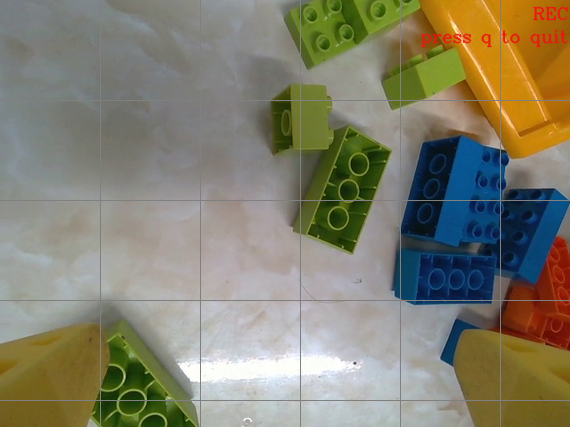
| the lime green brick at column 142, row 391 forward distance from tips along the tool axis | 4 cm |
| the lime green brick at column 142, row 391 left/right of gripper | Left |
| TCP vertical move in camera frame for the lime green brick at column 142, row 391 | Down |
